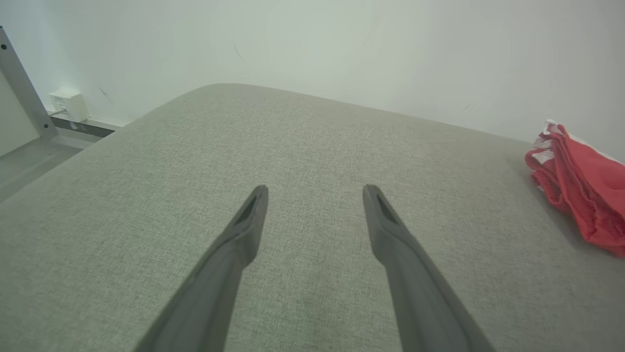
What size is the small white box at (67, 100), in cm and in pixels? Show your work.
Physical span ≈ 11.2 cm
Edges: (63, 89), (76, 121)
Span in pixels = √((76 − 63)² + (121 − 89)²) = 35 px
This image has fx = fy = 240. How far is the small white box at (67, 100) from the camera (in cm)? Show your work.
Depth = focal length × physical span ÷ span in pixels = 240 × 11.2 ÷ 35 = 76.8 cm
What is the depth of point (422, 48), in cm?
51.2
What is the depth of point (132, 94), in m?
0.704
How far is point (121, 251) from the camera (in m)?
0.171
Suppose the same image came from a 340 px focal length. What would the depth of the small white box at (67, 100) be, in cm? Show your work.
Depth = focal length × physical span ÷ span in pixels = 340 × 11.2 ÷ 35 = 108.8 cm
